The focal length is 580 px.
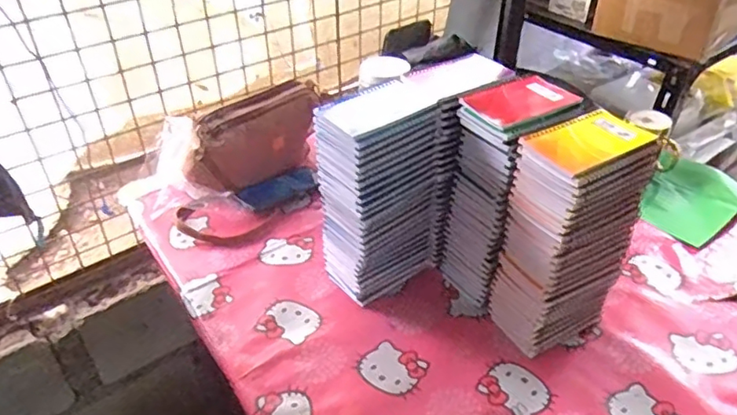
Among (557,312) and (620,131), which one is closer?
(620,131)

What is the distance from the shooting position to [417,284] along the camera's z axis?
2.840 ft

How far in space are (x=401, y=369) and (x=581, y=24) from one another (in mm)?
886

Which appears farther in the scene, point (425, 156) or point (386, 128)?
point (425, 156)

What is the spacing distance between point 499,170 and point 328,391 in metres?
0.34

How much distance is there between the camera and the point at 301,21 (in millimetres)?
1139

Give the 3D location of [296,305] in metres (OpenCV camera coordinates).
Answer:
(-0.103, 0.140, 0.829)

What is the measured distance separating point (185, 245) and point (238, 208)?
0.11m

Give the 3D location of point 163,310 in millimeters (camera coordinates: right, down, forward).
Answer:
(-414, 207, 1172)

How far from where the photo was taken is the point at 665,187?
3.378ft

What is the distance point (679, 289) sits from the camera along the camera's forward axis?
842 millimetres

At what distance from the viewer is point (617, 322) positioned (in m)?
0.79

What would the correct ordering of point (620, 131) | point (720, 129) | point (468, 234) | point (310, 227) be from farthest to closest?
point (720, 129) → point (310, 227) → point (468, 234) → point (620, 131)

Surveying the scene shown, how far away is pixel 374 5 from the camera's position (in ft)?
4.02

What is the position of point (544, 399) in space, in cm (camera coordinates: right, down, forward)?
(21.4, 23.4, 70.4)

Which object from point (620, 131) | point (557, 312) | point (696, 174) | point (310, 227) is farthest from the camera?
point (696, 174)

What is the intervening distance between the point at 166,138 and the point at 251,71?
0.713 feet

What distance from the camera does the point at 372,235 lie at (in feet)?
2.50

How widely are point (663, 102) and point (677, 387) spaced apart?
62.1 cm

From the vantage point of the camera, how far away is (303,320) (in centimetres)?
80.8

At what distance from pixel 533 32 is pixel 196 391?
4.068 ft

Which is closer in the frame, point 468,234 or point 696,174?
point 468,234

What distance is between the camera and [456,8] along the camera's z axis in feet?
4.30
